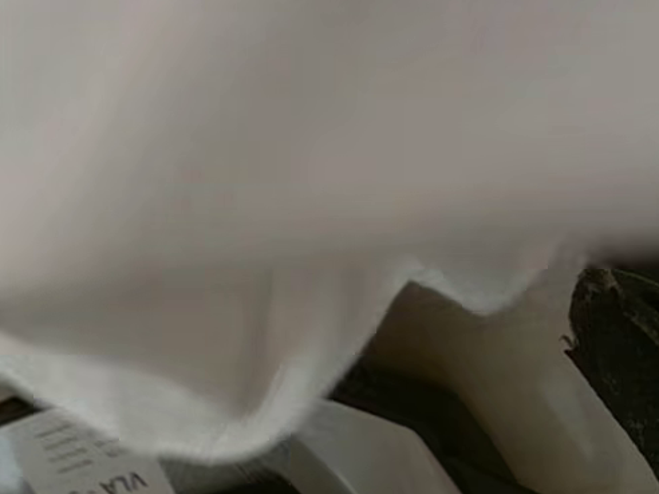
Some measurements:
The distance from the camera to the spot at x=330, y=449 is 576mm.
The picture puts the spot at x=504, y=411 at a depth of 837mm.
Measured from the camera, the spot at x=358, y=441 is 577mm away.
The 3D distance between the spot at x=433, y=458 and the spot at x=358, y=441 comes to 53mm.
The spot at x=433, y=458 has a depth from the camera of 587mm.
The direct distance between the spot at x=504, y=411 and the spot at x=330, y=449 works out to 308mm.
